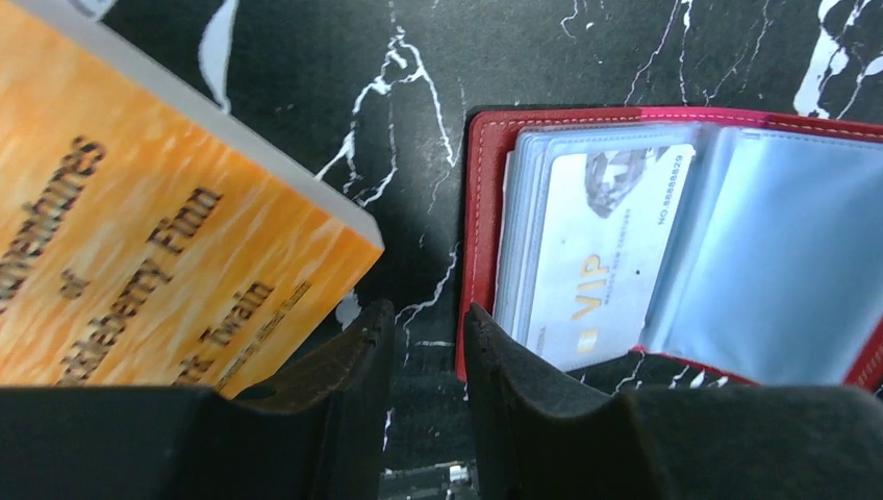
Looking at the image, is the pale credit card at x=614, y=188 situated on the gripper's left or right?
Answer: right
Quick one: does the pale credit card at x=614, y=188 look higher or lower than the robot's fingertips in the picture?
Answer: higher
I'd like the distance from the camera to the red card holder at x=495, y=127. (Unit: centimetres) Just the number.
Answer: 13.5
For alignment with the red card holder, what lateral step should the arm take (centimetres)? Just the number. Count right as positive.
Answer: 2.1
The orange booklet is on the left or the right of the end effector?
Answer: left
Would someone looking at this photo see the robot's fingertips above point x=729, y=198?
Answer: no
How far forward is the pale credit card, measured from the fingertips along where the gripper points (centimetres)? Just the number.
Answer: 2.5
